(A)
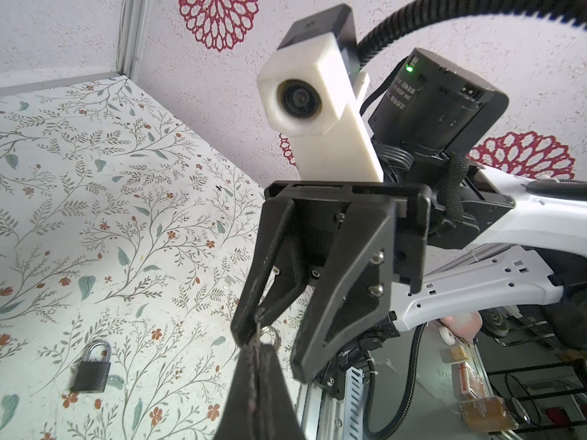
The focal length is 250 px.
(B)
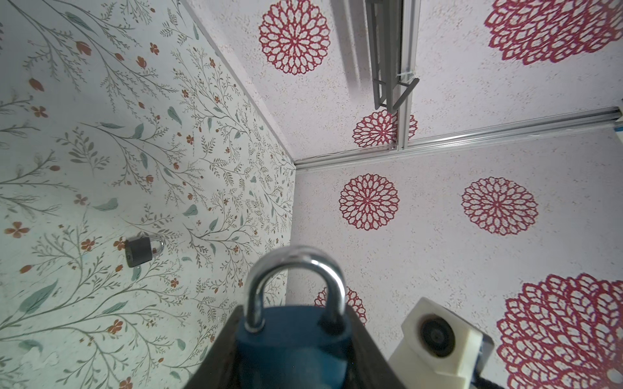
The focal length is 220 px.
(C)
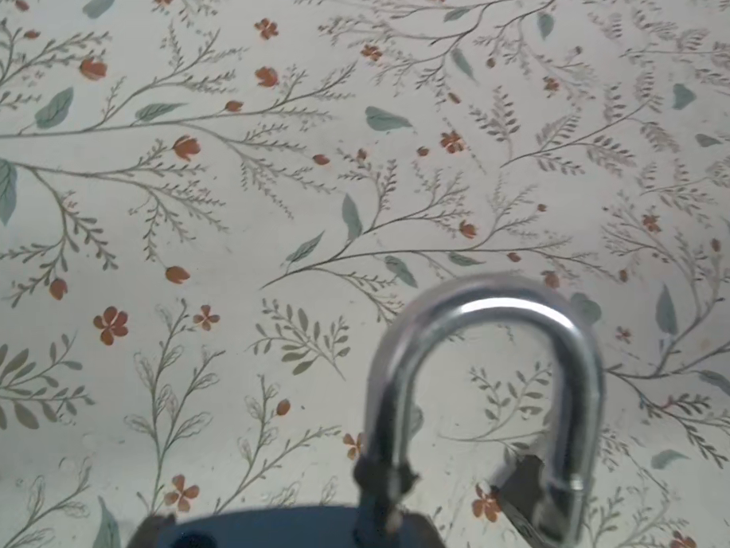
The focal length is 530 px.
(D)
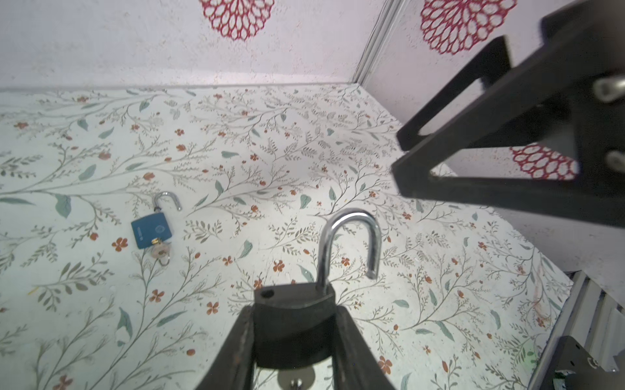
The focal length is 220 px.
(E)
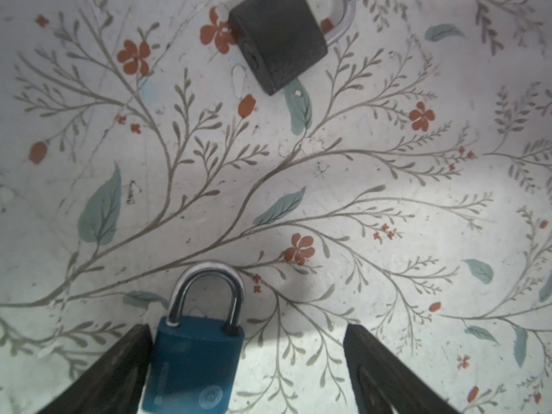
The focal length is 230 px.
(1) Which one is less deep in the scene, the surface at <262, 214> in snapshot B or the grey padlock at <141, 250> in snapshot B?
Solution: grey padlock at <141, 250> in snapshot B
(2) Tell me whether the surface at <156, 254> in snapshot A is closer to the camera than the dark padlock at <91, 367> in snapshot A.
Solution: no
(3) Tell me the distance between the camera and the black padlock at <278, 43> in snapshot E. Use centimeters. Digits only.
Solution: 9.0
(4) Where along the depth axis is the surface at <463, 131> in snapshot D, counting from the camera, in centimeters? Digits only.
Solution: 8.5
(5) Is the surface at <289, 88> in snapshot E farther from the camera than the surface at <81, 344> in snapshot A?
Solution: no
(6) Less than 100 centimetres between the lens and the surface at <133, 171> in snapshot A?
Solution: yes
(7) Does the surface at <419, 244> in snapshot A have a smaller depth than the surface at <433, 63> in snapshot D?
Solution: yes
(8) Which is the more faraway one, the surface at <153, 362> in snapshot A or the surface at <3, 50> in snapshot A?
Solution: surface at <3, 50> in snapshot A
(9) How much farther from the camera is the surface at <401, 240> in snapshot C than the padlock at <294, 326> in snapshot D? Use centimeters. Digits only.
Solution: 23.8
